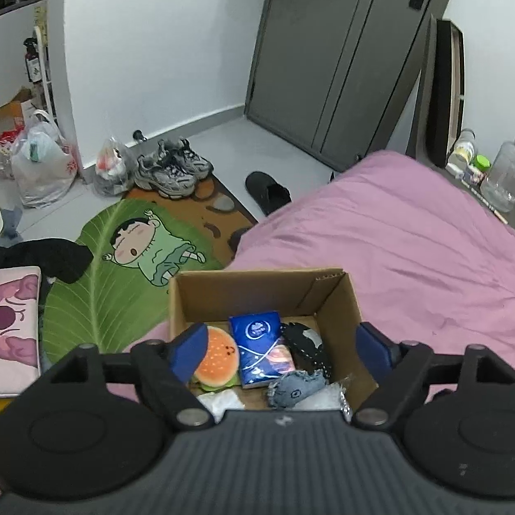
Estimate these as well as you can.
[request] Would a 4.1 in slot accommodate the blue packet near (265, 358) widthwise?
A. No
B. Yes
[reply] B
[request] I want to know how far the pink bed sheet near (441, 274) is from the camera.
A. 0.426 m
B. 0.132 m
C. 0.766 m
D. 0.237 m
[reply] A
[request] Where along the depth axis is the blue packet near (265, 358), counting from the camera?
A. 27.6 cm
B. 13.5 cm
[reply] A
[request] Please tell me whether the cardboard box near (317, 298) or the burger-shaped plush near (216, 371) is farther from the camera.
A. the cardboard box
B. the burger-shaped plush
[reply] A
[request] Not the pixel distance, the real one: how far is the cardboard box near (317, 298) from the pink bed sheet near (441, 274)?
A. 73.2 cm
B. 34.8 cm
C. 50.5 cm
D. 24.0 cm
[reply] D
